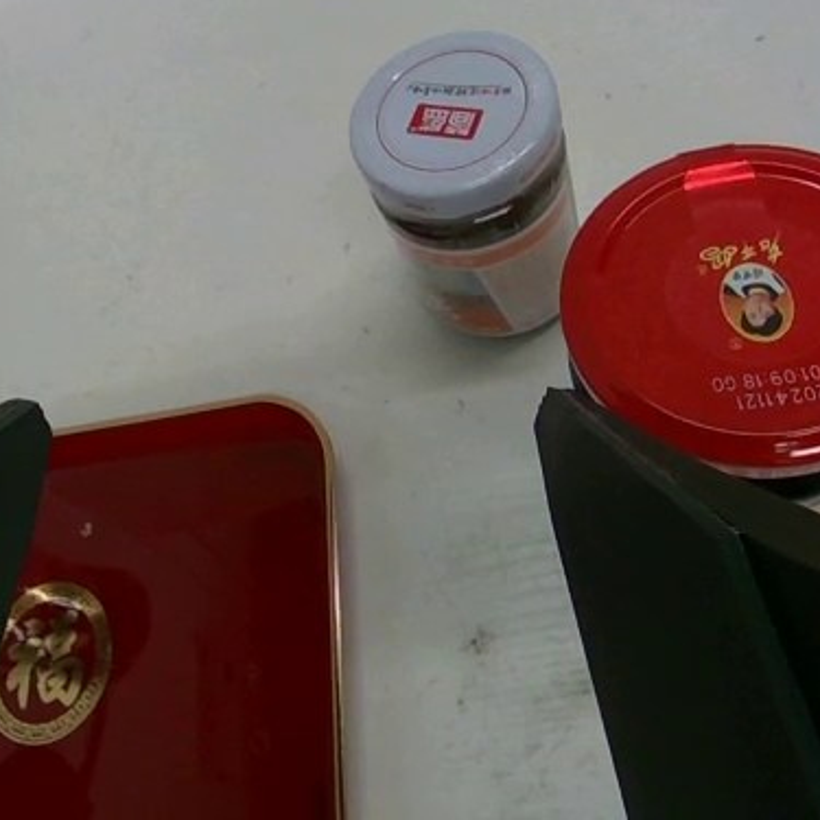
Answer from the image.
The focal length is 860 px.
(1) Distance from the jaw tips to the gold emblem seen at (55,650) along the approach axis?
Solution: 2.4 cm
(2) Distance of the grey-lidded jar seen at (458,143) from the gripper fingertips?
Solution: 12.2 cm
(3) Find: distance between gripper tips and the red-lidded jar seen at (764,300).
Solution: 8.7 cm
